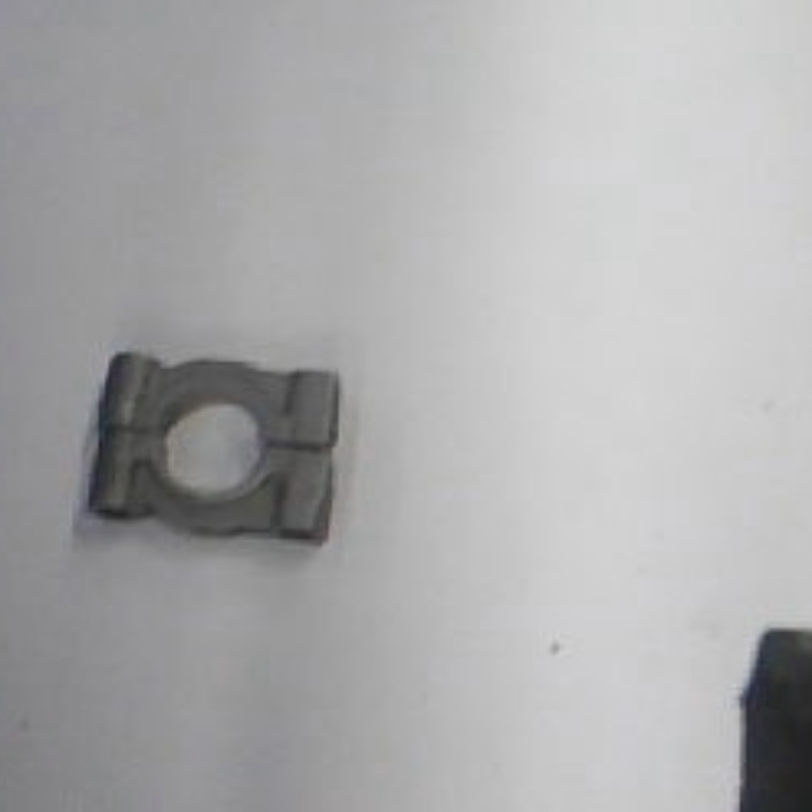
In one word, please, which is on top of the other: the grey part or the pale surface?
Part
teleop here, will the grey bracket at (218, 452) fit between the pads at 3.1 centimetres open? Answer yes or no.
No.
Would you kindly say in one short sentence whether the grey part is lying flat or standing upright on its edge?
The grey part is lying flat.
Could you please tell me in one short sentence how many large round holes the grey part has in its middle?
The grey part has one large round hole.
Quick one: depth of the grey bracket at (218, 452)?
36.0 centimetres.
